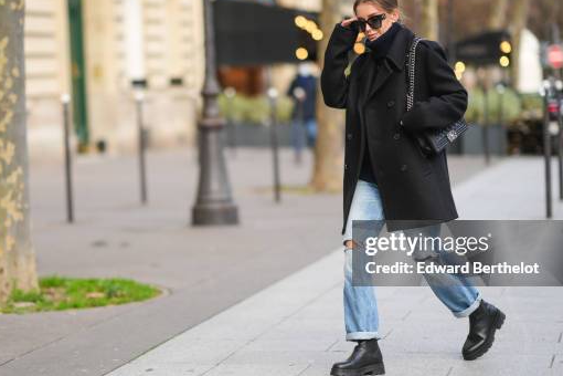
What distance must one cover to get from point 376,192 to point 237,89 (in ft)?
113

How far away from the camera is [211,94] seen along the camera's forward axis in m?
14.7

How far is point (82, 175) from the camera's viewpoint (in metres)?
23.2

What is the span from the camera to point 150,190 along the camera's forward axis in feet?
64.2

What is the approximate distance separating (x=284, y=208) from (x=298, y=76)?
10017 mm

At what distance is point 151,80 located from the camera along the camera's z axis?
104ft

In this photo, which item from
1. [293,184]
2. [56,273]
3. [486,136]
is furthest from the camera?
[486,136]

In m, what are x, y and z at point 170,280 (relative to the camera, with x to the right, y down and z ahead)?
(-0.82, 0.68, 10.52)

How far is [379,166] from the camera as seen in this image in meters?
6.59

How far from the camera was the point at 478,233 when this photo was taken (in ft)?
22.1

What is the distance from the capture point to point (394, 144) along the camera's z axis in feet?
21.6

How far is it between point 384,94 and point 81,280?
4.22 metres

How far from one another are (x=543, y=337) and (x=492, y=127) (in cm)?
1971

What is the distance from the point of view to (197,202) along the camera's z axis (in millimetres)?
14438

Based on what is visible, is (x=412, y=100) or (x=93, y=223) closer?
(x=412, y=100)

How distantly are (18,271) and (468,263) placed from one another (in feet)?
11.9

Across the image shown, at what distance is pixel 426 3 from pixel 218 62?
8.43 meters

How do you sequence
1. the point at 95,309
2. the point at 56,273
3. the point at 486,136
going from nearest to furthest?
the point at 95,309, the point at 56,273, the point at 486,136

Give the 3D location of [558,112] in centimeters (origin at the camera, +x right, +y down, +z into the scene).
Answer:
(292, -80, 1494)

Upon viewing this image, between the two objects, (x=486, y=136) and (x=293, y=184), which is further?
(x=486, y=136)

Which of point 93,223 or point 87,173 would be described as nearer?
point 93,223

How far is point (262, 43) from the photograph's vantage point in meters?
21.1

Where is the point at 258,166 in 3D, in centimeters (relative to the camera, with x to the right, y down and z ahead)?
(-41, -39, 2545)
